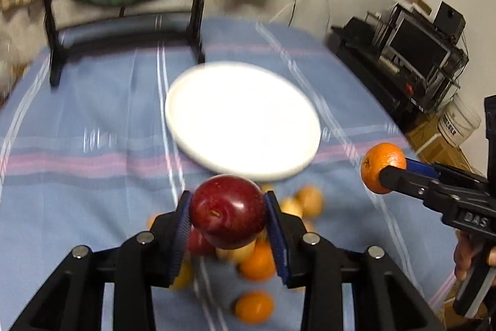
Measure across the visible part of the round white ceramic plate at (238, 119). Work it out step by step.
Physical span ≈ 25.3 cm
Edges: (165, 104), (320, 135)
Span in pixels = sqrt((320 - 165)^2 + (135 - 104)^2) = 158 px
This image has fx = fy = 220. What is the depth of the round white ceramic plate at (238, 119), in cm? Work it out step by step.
Distance from the camera = focal length * physical span / span in pixels = 220 * 25.3 / 158 = 35.2 cm
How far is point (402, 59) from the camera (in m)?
1.094
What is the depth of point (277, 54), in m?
0.539
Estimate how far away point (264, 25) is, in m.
0.657
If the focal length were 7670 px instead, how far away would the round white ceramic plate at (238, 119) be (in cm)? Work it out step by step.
Distance from the camera = focal length * physical span / span in pixels = 7670 * 25.3 / 158 = 1228.2 cm
